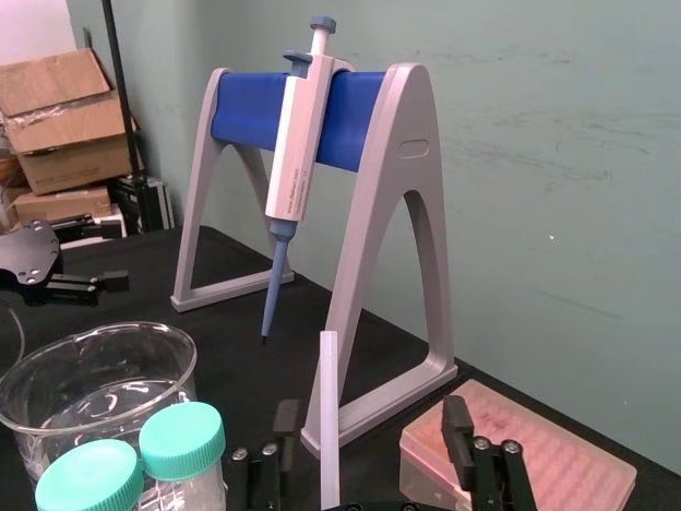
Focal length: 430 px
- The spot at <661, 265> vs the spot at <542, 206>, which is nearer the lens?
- The spot at <661, 265>
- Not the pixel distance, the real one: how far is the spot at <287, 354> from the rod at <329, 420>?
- 0.285 meters
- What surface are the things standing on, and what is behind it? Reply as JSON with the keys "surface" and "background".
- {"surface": "black tabletop", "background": "scuffed grey-green wall, with cardboard boxes to the left"}
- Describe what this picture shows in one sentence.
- A white and blue pipette hangs on a grey and blue stand, with a glass beaker, two containers with teal lids, a pinkish translucent box and black robot parts around it.
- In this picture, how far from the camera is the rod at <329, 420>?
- 0.160 meters
